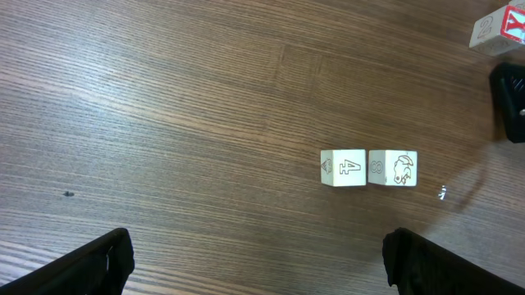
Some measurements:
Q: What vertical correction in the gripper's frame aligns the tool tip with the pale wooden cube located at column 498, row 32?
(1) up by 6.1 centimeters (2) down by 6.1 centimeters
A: 1
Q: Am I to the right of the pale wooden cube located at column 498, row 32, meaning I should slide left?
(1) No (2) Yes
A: 1
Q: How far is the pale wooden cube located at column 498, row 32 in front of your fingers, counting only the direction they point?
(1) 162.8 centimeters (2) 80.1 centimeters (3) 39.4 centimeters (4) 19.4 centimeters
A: 4
